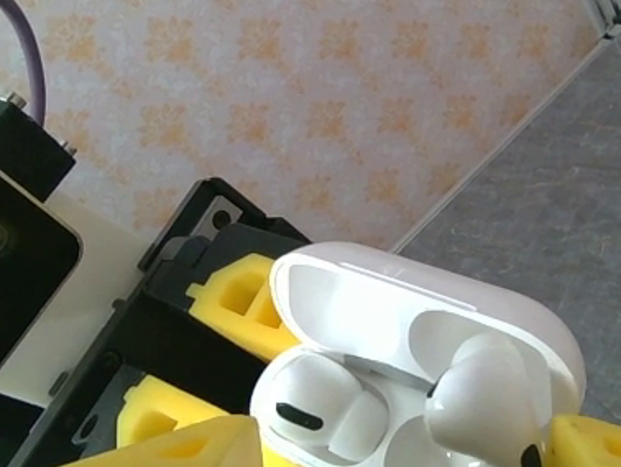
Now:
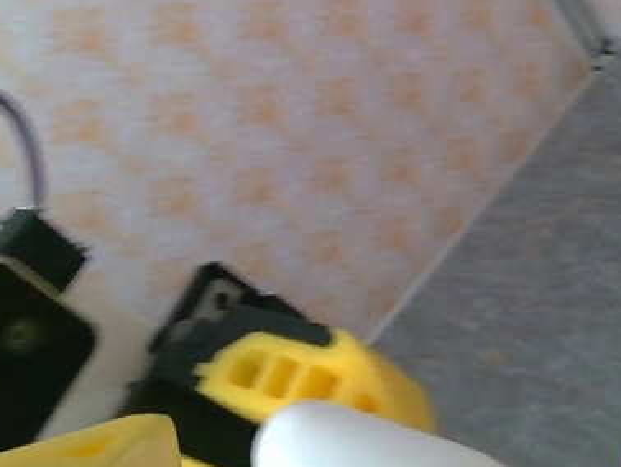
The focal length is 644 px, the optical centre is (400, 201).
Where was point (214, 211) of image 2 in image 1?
[206, 145]
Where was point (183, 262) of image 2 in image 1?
[171, 194]
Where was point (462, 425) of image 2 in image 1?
hidden
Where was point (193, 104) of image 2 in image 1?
[193, 32]
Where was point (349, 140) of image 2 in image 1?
[350, 86]
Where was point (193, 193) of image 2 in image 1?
[186, 124]
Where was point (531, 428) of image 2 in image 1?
hidden
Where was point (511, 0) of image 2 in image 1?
out of view
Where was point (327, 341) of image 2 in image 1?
moved
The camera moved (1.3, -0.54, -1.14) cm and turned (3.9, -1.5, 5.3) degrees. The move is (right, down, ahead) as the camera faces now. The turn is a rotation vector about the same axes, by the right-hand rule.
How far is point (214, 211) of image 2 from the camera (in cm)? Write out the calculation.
Match in image 1: (206, 145)
Lens distortion: small
Corrected for the turn = (206, 145) rotated by (-3.9, 1.5, -5.3) degrees = (222, 206)
Parallax in x = 222 - 214 = 8 px, too small to triangulate
Depth by eye ≈ 74.6 cm
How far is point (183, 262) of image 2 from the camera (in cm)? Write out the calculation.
Match in image 1: (171, 194)
Lens distortion: small
Corrected for the turn = (171, 194) rotated by (-3.9, 1.5, -5.3) degrees = (192, 258)
Parallax in x = 192 - 183 = 9 px, too small to triangulate
Depth by eye ≈ 74.4 cm
